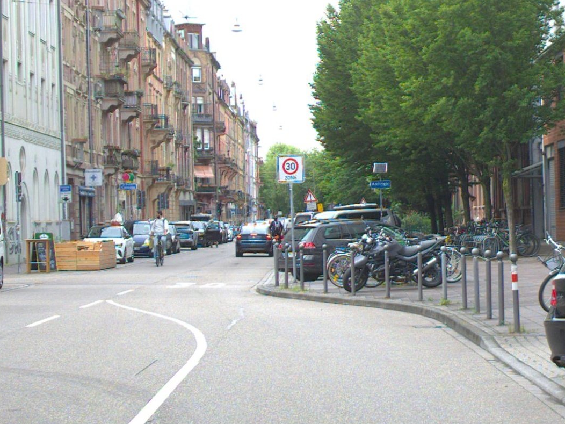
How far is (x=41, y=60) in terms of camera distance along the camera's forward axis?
71.5 meters

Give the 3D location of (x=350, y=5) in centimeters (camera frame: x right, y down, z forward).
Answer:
(289, -867, 7797)

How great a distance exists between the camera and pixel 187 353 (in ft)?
68.7

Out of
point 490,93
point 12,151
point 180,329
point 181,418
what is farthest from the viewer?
point 12,151

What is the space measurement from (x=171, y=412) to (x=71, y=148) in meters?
65.1

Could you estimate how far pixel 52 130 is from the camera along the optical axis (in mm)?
73872

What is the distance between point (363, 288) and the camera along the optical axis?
1391 inches

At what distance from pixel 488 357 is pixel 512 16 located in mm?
30951

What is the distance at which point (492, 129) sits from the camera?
170ft

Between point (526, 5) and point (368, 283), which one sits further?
point (526, 5)

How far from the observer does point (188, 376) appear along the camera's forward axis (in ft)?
57.7

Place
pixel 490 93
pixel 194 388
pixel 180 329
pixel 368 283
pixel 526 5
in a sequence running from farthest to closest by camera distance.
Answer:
pixel 490 93, pixel 526 5, pixel 368 283, pixel 180 329, pixel 194 388

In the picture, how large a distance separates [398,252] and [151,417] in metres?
21.8

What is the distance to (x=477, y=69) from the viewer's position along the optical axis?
5096 cm

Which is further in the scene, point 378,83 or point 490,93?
point 378,83

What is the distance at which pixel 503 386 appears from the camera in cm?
1634

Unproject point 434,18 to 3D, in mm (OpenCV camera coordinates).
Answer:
(4250, -5367, 51296)

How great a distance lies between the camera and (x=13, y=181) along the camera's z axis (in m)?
64.6

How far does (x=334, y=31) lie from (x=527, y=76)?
91.4ft

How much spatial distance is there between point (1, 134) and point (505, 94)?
55.2ft

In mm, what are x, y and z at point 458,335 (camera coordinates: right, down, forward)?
(2292, 1600, 23897)

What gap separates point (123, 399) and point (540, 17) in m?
36.5

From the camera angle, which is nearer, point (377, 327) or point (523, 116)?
point (377, 327)
